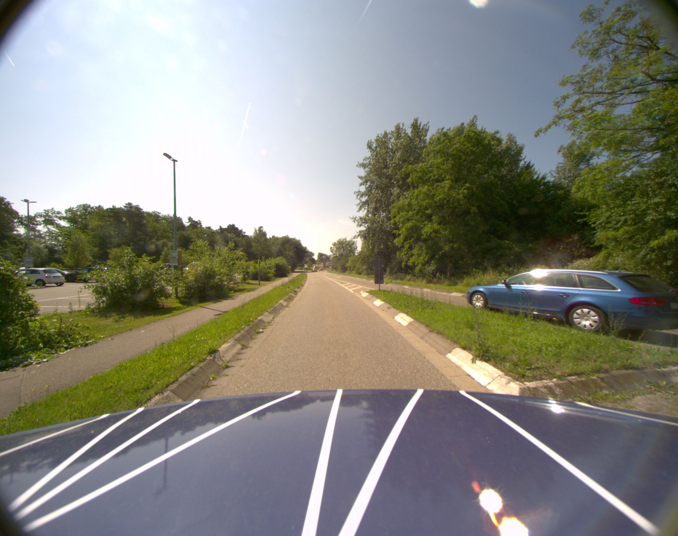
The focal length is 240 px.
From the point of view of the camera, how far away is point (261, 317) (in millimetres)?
7359

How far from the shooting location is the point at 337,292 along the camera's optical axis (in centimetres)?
1552

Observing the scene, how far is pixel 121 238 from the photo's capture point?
64910 millimetres

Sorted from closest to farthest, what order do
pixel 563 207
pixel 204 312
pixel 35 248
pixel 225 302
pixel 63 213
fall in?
pixel 204 312
pixel 225 302
pixel 563 207
pixel 35 248
pixel 63 213

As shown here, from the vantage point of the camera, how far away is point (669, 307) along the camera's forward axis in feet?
13.8

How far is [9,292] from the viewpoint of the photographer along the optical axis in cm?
505

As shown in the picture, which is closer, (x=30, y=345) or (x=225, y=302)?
(x=30, y=345)

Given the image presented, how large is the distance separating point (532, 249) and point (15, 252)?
336ft

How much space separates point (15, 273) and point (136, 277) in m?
6.74

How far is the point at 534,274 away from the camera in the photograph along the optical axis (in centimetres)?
1457

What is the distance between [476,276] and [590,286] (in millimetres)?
12007

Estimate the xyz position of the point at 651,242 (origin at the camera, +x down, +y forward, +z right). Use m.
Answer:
(-0.90, 7.73, 10.12)

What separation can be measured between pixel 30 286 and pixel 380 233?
105 ft

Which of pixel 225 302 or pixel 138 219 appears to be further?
pixel 138 219

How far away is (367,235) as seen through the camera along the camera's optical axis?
3244 centimetres

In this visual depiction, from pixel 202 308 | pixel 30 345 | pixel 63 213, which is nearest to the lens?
pixel 30 345

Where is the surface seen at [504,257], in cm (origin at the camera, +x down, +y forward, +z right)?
(-98, 1774, 1227)

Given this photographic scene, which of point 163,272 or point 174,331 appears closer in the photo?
point 174,331

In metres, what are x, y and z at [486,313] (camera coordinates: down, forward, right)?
(1.50, 8.35, 5.14)

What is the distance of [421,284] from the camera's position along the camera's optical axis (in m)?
21.0

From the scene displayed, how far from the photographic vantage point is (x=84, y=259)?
3059 cm

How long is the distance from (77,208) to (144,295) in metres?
108

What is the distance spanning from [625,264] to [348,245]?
203 ft
